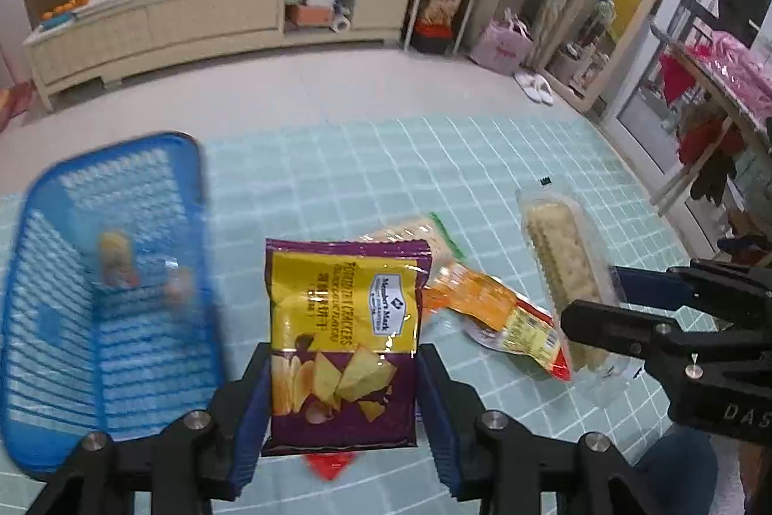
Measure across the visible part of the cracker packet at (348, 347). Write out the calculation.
True size ≈ 4.1 cm
Edges: (270, 347), (416, 348)
Apparent size = sqrt((416 - 270)^2 + (348 - 347)^2) = 146 px
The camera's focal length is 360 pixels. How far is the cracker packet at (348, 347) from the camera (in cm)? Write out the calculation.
Depth = focal length * true size / apparent size = 360 * 4.1 / 146 = 10.1 cm
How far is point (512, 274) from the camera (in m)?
0.387
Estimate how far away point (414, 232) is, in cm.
38.7
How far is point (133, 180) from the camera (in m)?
0.288
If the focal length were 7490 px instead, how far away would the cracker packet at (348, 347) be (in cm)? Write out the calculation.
Depth = focal length * true size / apparent size = 7490 * 4.1 / 146 = 210.3 cm
